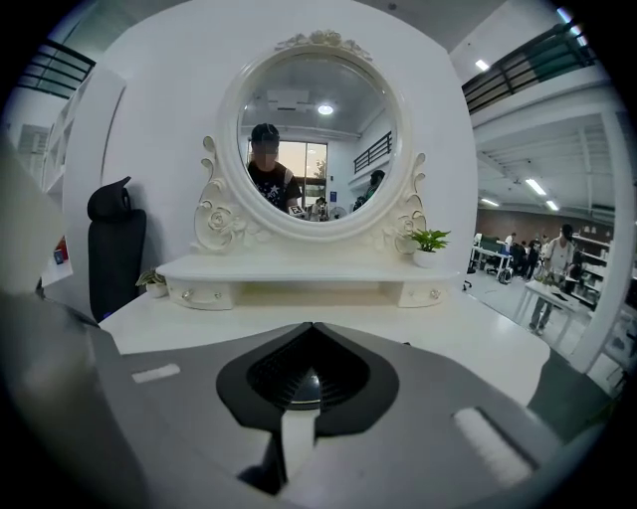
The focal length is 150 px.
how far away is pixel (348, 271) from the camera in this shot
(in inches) 12.2 in.
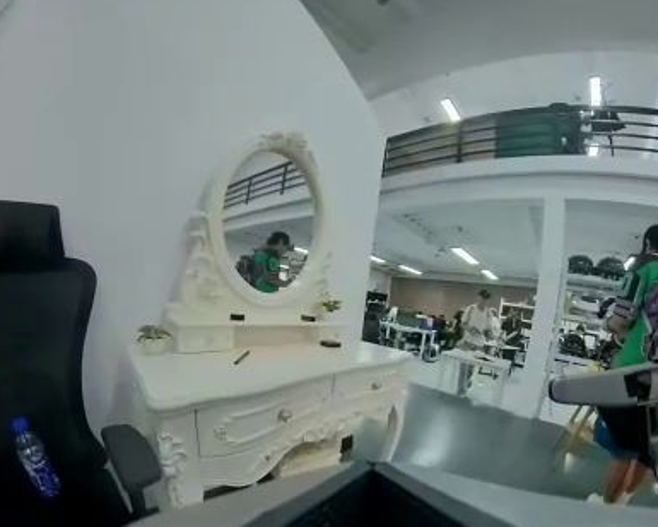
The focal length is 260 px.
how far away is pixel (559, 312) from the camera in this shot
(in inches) 77.7 in.
